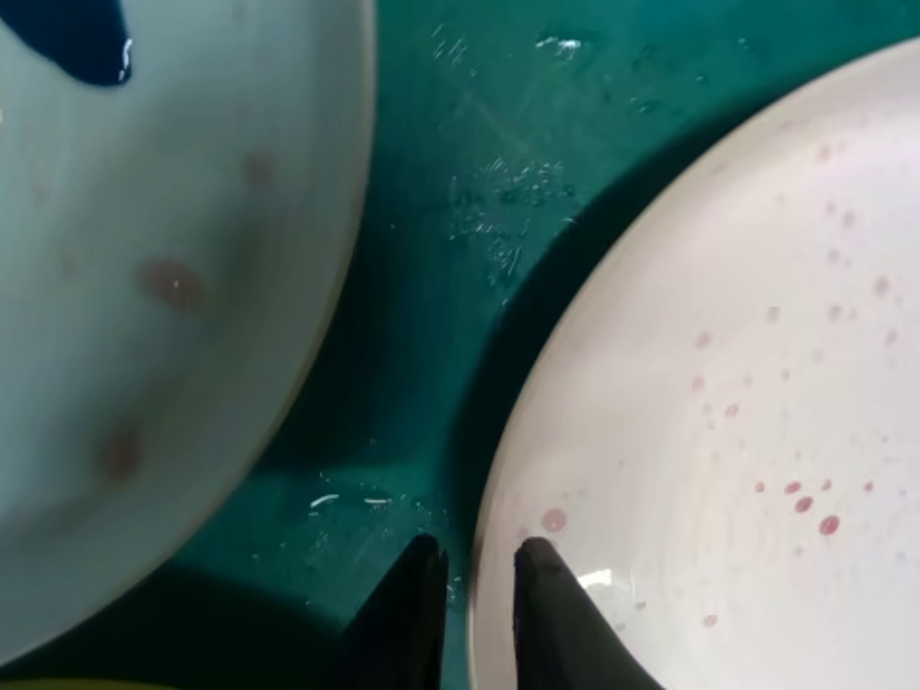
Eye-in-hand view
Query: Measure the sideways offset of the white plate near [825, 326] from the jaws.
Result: 6.4cm to the right
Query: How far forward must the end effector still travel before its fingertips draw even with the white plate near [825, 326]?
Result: Roughly 3.3cm
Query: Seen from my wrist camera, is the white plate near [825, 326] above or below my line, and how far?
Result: 2.6cm up
